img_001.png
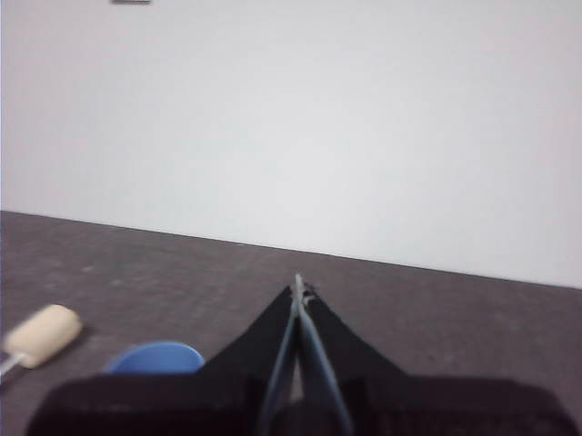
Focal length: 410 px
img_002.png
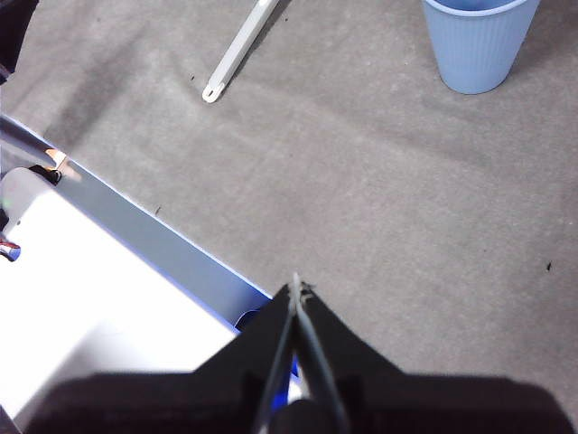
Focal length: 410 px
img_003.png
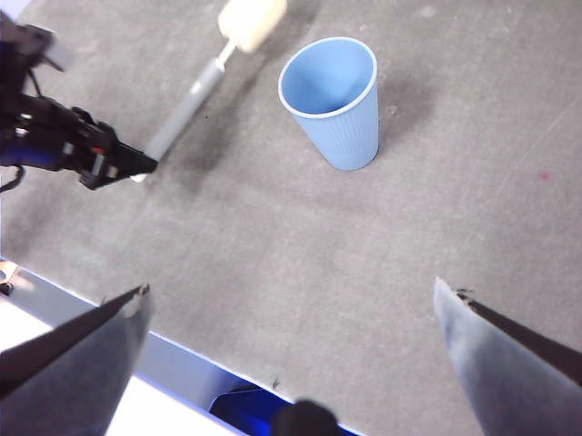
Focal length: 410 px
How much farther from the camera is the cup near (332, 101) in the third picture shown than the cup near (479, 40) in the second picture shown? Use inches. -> 5.9 inches.
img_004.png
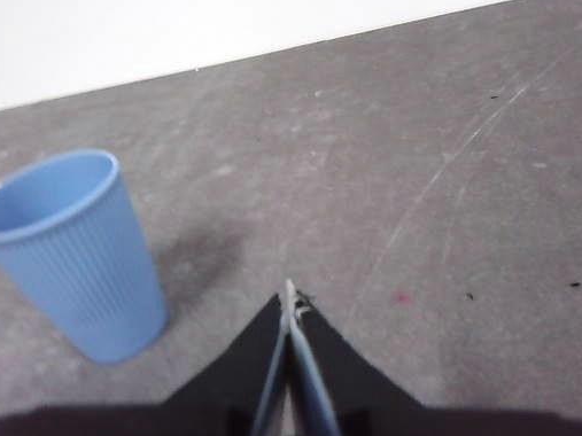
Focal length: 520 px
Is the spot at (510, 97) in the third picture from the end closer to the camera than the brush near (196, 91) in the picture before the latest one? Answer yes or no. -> Yes.
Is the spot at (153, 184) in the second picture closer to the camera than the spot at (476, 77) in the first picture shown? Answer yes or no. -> Yes.
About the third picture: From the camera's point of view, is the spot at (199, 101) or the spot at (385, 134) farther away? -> The spot at (199, 101).
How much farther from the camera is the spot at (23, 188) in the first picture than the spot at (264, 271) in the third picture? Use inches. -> 20.0 inches.
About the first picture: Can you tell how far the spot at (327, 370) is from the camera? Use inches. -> 3.3 inches.
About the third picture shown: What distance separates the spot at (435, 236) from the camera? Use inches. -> 14.2 inches.
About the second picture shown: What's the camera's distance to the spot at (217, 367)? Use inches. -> 3.2 inches.
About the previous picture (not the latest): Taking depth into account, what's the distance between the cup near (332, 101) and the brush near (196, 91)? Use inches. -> 7.8 inches.
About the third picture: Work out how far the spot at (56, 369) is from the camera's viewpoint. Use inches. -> 3.2 inches.
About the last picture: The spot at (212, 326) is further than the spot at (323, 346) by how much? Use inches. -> 8.5 inches.
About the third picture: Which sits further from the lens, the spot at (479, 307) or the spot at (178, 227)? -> The spot at (178, 227).
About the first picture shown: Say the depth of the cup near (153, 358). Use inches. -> 14.7 inches.
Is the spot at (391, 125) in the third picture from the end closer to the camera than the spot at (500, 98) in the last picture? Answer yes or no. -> Yes.
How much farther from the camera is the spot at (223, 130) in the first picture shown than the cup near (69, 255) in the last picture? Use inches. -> 20.2 inches.
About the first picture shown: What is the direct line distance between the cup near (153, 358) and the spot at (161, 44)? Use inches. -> 22.7 inches.
